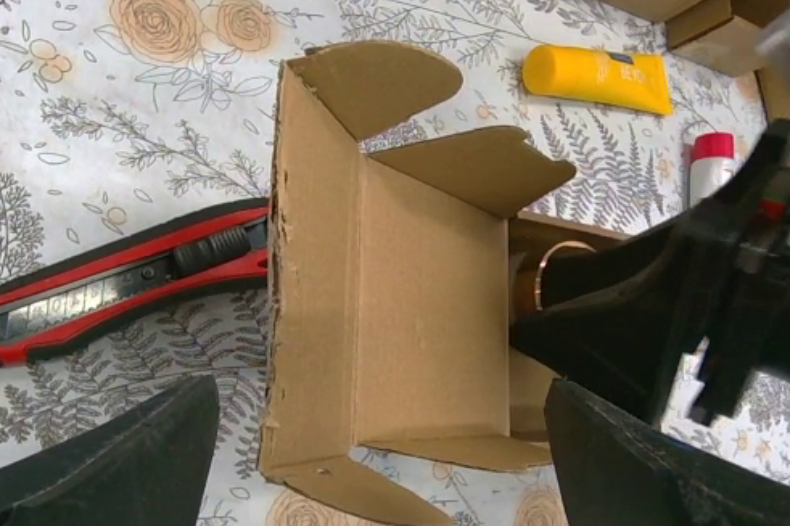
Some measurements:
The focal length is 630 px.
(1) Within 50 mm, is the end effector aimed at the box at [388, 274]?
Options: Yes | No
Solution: Yes
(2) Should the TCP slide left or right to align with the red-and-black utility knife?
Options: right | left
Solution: left
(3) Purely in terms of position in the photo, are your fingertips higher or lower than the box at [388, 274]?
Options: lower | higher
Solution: lower
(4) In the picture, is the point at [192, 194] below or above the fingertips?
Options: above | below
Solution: above
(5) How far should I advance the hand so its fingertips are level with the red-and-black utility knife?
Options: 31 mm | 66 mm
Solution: 66 mm
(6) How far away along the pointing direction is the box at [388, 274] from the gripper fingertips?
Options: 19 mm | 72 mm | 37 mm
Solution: 72 mm
